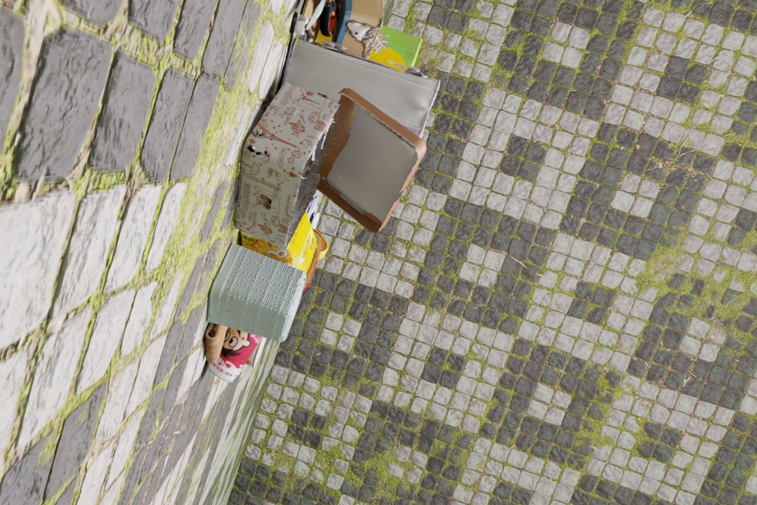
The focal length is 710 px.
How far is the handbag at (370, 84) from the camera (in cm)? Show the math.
Edge pixels: (291, 53), (431, 107)
True size ≈ 20.5 cm
Apparent size = √((431 − 291)² + (107 − 53)²) = 150 px
Distance from the camera = focal length × true size / apparent size = 710 × 20.5 / 150 = 97.0 cm
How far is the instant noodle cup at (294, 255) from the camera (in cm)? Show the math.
Edge pixels: (240, 235), (310, 283)
True size ≈ 12.6 cm
Apparent size = √((310 − 240)² + (283 − 235)²) = 85 px
Distance from the camera = focal length × true size / apparent size = 710 × 12.6 / 85 = 105.2 cm
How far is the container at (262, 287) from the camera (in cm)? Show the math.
Edge pixels: (213, 280), (297, 311)
True size ≈ 12.1 cm
Apparent size = √((297 − 213)² + (311 − 280)²) = 90 px
Distance from the camera = focal length × true size / apparent size = 710 × 12.1 / 90 = 95.5 cm
